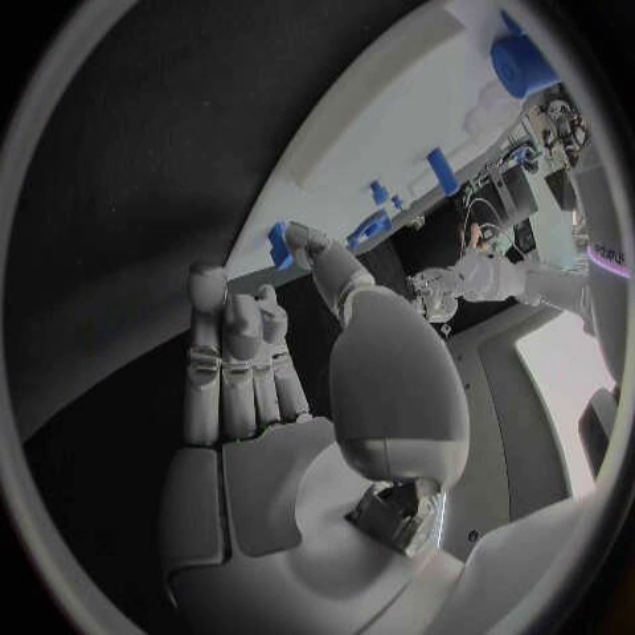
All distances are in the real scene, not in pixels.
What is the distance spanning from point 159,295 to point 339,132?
0.158 meters

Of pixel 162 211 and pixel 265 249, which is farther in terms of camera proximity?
pixel 265 249

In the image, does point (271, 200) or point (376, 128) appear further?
point (271, 200)

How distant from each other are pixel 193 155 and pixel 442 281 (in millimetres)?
495

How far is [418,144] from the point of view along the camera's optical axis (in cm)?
9.5

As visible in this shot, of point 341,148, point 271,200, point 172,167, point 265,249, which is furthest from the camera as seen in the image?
point 265,249

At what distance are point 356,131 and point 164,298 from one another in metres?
0.171

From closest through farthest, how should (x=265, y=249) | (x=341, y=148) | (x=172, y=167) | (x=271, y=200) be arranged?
(x=172, y=167)
(x=341, y=148)
(x=271, y=200)
(x=265, y=249)

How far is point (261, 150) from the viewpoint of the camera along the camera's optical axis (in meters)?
0.073

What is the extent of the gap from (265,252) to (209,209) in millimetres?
81

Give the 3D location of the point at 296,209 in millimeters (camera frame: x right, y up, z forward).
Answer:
(-12, 67, 130)

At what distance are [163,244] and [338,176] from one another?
11.0 centimetres

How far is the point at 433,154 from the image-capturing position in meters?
0.112

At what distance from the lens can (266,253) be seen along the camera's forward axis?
171mm

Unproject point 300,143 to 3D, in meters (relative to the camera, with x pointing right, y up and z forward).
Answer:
(-0.006, 0.070, 0.073)

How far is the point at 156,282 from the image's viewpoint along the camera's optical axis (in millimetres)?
102

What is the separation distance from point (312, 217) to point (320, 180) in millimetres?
68

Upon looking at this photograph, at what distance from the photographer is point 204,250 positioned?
0.114 m

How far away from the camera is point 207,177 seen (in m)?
0.067

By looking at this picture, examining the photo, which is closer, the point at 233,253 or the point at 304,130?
the point at 304,130

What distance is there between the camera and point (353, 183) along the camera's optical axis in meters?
0.113

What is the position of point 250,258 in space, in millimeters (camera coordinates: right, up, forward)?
(-58, 44, 160)

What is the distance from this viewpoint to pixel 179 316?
0.175 meters
